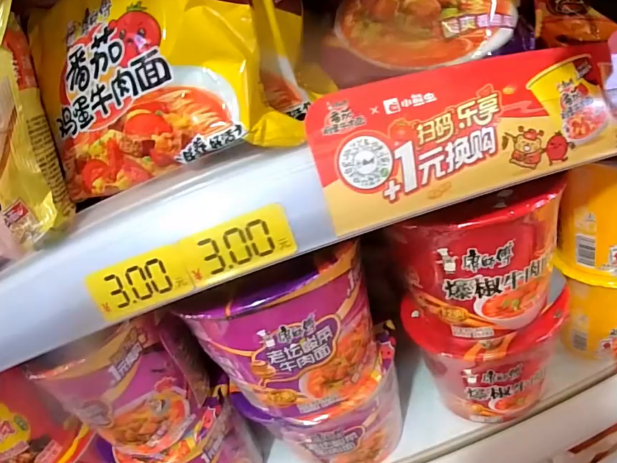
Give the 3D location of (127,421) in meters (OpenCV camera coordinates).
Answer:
(-0.130, 0.123, 0.264)

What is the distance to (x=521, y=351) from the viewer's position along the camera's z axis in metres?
0.27

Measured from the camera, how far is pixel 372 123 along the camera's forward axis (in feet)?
0.61

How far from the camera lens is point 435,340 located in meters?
0.30

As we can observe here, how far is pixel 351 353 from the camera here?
26.5cm

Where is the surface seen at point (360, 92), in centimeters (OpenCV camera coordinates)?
(2.1, -6.1, 18.5)

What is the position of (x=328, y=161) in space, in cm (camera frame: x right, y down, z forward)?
(0.8, -3.0, 18.6)

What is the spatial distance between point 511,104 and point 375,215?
83 mm

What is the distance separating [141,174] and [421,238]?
15.9cm

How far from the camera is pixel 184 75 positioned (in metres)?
0.19

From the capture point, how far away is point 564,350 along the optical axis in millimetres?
350

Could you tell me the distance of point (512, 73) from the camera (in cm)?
18.3

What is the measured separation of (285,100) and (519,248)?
0.515ft

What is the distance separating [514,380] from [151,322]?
25.9cm

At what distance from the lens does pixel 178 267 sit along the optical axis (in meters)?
0.19

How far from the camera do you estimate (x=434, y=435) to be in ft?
1.11
